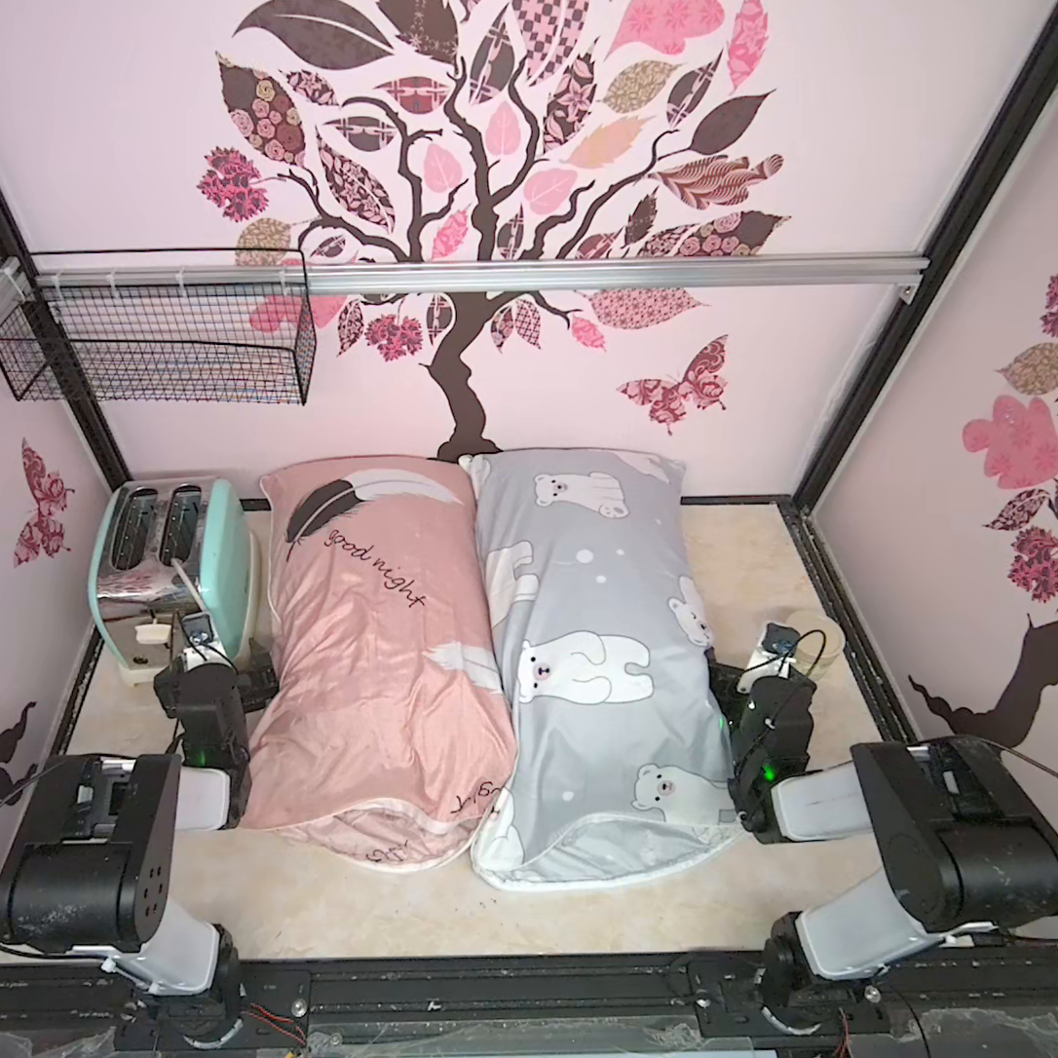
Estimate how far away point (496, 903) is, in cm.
82.3
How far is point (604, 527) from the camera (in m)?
0.984
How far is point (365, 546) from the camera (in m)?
0.974
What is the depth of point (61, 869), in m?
0.457
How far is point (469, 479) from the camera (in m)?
1.158
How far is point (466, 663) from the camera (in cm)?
86.4
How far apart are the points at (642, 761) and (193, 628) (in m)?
0.542
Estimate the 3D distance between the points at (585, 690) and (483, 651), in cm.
13.8
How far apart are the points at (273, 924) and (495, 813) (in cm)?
28.5
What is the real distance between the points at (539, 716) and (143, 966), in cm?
47.2
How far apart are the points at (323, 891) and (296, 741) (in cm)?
18.3
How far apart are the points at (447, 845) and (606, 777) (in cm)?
20.6
